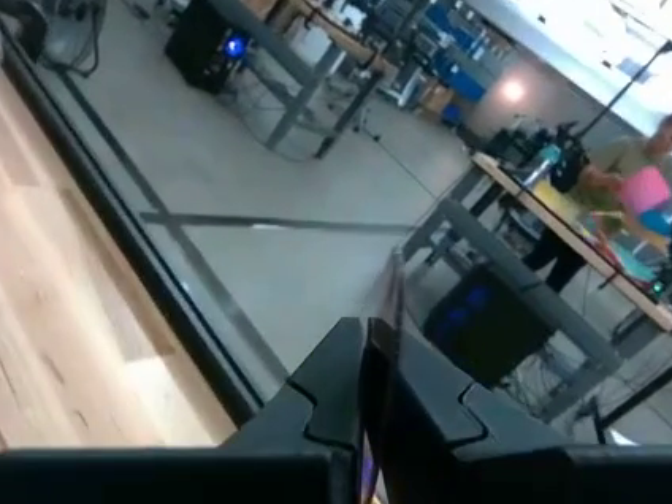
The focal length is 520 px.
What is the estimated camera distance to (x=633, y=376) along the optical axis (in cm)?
287.0

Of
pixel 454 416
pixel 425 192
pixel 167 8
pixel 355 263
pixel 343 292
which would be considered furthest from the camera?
pixel 425 192

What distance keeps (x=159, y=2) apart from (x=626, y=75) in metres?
3.625

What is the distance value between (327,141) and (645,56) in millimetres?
2301

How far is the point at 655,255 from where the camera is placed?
9.106 ft

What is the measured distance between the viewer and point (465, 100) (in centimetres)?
426.0

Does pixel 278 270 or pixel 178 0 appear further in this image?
pixel 178 0

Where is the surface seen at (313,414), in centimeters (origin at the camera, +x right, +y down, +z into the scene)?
(-0.3, 2.1, 6.6)

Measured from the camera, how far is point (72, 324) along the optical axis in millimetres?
314

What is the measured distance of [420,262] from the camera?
3.407 meters

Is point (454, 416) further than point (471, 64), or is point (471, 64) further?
point (471, 64)

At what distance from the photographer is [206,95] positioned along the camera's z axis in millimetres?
3443

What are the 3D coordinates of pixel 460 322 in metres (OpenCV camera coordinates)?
(0.631, 0.358, 2.632)

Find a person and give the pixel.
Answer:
(623, 157)

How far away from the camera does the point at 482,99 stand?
4198 millimetres

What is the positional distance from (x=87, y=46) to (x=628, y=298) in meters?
2.792

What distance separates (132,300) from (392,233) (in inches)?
130.99

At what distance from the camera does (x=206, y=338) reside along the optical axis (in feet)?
1.160
